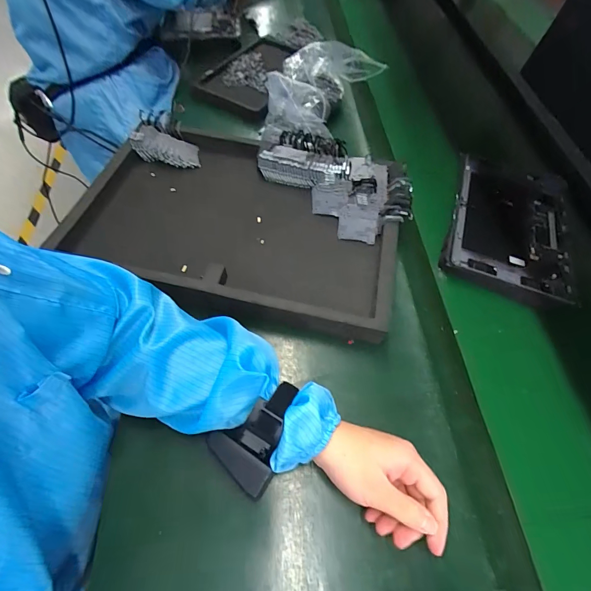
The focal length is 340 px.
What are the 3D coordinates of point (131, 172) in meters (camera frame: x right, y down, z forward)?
(-0.255, -0.191, 0.527)

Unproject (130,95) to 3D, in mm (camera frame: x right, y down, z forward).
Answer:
(-366, -443, 752)

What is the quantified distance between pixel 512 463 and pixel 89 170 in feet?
3.35

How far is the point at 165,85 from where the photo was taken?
2.630ft

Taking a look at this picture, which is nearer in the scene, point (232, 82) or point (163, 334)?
point (163, 334)

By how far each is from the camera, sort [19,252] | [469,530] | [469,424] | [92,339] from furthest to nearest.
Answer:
[469,424] → [469,530] → [92,339] → [19,252]

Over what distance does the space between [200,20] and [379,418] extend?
858 millimetres

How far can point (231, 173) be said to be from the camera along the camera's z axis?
52.9 cm

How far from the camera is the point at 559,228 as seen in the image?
0.52 metres

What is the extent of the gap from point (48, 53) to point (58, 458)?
81.3cm

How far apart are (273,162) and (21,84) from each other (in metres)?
0.74

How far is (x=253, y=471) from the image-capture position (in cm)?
30.8

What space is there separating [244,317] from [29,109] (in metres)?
0.82

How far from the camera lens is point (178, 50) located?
719 mm

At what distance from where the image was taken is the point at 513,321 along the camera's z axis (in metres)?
0.44

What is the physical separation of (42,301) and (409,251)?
1.345 ft

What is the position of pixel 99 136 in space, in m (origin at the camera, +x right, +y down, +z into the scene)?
(-0.456, -0.371, 0.791)

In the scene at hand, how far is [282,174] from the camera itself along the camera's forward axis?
1.676 feet

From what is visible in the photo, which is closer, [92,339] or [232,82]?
[92,339]

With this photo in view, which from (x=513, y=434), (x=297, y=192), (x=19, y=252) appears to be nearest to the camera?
(x=19, y=252)

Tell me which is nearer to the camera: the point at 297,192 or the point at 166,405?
the point at 166,405

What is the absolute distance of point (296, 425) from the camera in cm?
28.6

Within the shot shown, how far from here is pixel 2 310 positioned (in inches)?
8.44
